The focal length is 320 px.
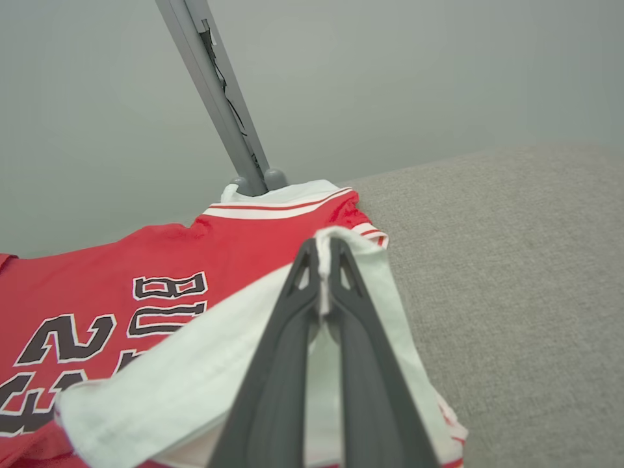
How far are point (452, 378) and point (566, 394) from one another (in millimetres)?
53

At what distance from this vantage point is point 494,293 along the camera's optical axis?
0.190 m

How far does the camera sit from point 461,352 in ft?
0.555

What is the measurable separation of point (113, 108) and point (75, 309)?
400 millimetres

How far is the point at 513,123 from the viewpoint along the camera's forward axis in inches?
21.49

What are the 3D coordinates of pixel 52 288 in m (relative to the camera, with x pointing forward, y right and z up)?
(0.297, -0.238, -0.050)

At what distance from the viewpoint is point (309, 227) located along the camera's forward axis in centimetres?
26.9

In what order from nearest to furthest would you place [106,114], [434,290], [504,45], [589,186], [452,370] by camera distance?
1. [452,370]
2. [434,290]
3. [589,186]
4. [504,45]
5. [106,114]

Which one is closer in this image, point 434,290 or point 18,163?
point 434,290

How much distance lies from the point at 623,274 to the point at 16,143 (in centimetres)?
83.9

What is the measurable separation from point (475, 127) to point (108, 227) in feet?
2.535

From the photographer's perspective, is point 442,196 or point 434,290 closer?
point 434,290

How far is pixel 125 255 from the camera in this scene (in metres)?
0.307

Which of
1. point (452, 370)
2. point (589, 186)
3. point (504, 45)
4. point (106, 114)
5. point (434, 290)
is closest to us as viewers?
point (452, 370)

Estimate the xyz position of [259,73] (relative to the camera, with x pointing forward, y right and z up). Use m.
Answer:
(0.499, -0.082, 0.253)

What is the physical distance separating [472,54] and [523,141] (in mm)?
203

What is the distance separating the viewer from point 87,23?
45.0cm

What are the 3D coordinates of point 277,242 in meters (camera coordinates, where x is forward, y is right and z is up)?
(0.268, -0.029, -0.006)

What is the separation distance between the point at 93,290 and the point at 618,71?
793mm

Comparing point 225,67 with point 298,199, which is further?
point 225,67

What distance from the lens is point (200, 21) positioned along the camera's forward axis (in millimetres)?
453

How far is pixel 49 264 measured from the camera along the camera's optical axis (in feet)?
1.082

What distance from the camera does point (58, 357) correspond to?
0.234 m
